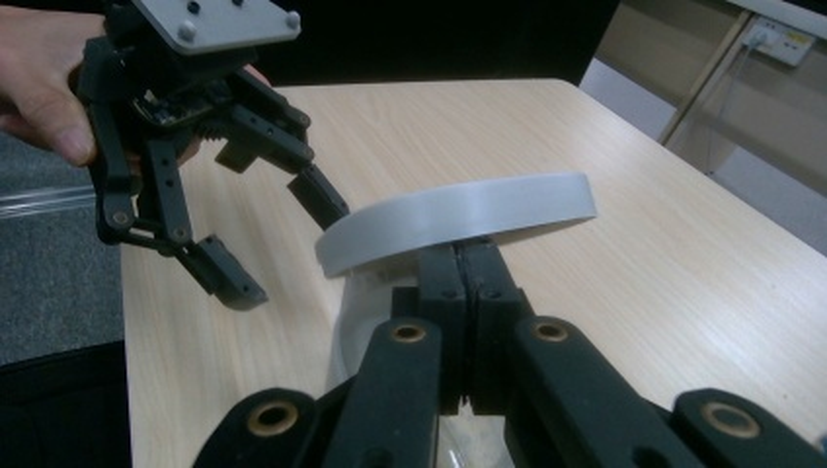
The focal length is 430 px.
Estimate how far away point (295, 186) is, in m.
0.248
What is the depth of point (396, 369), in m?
0.061
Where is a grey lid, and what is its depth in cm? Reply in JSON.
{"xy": [459, 219], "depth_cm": 9.8}
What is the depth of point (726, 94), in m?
1.277
